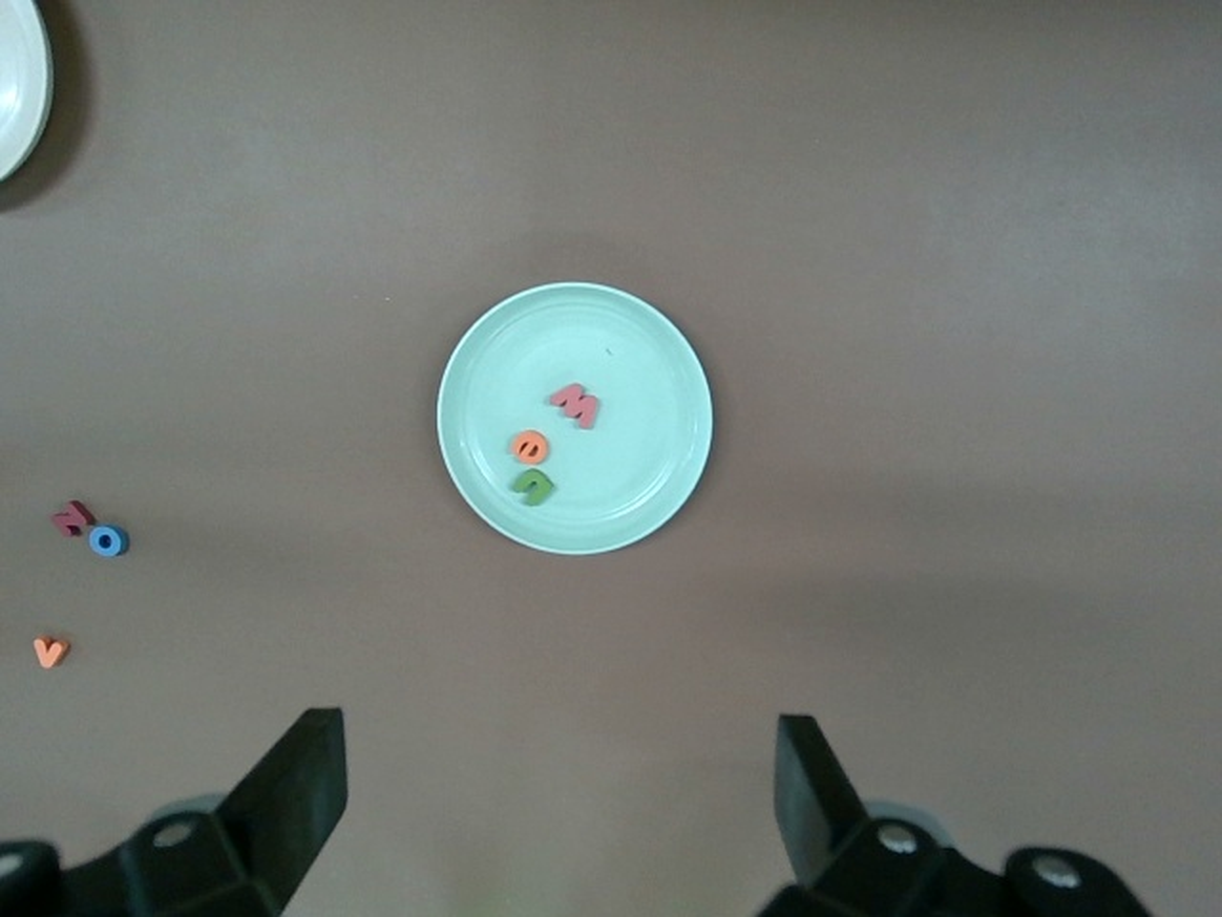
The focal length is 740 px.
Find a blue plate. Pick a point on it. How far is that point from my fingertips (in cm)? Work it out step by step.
Where the fingertips would meet: pixel (567, 730), depth ≈ 16.4 cm
Blue plate: pixel (625, 472), depth ≈ 56.0 cm
Ahead = object depth − fingertip depth = 56.0 − 16.4 = 39.6 cm
Right of the fingertips ≈ 1.8 cm
Down from the fingertips ≈ -5.1 cm
Straight-line distance = √(ahead² + right² + down²) = √(39.6² + 1.8² + (-5.1)²) = 40.0 cm
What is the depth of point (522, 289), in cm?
54.0
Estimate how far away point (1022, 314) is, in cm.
53.6
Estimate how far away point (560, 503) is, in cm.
56.6
